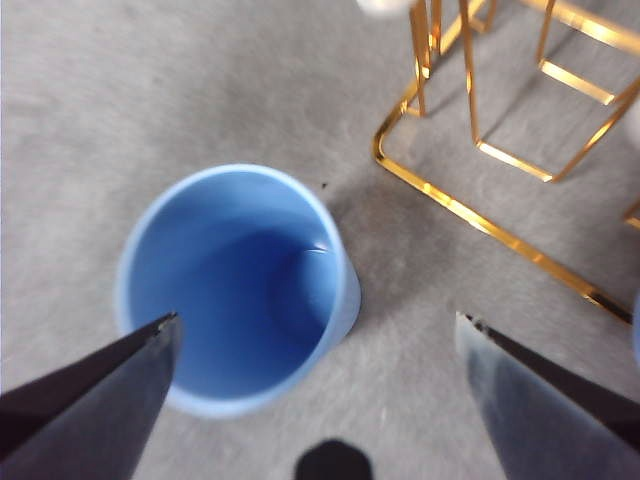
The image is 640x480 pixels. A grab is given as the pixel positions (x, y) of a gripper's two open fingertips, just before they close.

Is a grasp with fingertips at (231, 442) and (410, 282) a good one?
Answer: No

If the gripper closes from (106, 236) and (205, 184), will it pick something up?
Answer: No

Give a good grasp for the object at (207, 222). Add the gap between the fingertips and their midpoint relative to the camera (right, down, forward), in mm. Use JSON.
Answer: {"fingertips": [[162, 331], [343, 210]], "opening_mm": 90, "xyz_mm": [-31, 14, 182]}

